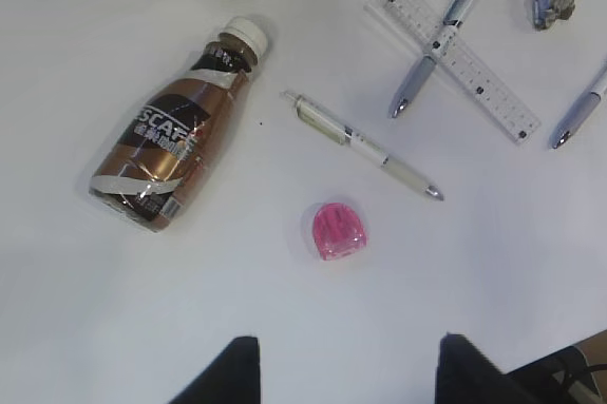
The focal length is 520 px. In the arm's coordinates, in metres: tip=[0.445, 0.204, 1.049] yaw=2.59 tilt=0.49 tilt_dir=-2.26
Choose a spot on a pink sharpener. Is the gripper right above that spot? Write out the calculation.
Pink sharpener: pixel (338, 231)
Going straight down, the gripper lands at: (315, 321)
Gap right in the picture ≈ 0.016 m
Gap up in the picture ≈ 0.066 m
Picture right, in the arm's axes = (cos(yaw), sin(yaw)) = (cos(2.59), sin(2.59)) = (-0.852, 0.524)
Picture up, in the arm's axes = (-sin(yaw), cos(yaw)) = (-0.524, -0.852)
Move = gap right · picture right + gap up · picture up = 0.016 · (-0.852, 0.524) + 0.066 · (-0.524, -0.852) = (-0.048, -0.048) m
Goal = tip + move = (0.445, 0.204) + (-0.048, -0.048) = (0.397, 0.156) m
Distance to move = √((-0.048)² + (-0.048)²) = 0.068 m
Lined up (within 0.02 m)? 0.068 ≥ 0.02, so no
